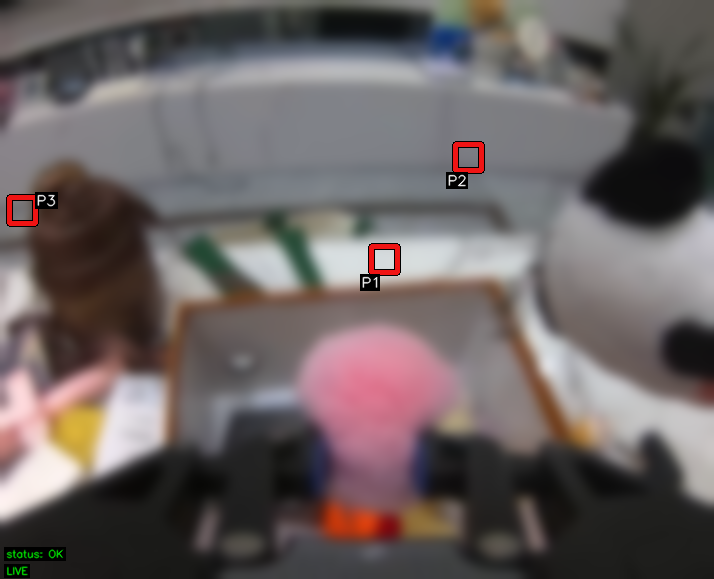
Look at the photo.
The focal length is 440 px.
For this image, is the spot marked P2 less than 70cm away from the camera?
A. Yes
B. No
B.

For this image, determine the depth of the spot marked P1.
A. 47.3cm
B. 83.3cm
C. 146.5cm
A.

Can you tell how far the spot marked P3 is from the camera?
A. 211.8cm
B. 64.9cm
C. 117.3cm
C.

